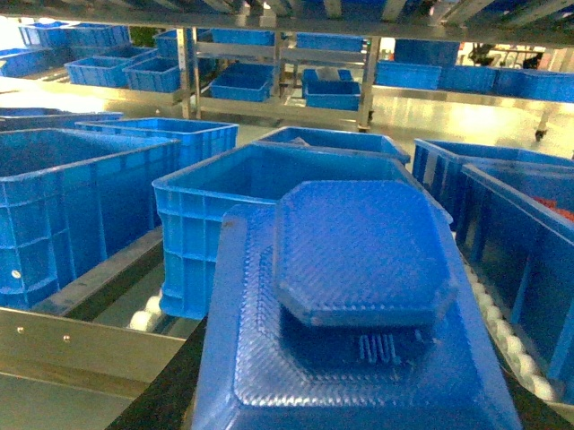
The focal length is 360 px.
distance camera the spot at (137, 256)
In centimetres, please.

53.1 centimetres

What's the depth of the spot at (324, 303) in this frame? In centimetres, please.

6.2 centimetres

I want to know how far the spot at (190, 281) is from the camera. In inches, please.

16.2 inches

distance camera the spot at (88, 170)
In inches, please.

18.8 inches

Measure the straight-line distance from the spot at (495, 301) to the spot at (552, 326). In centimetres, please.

14.8 centimetres

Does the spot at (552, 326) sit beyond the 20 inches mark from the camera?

no

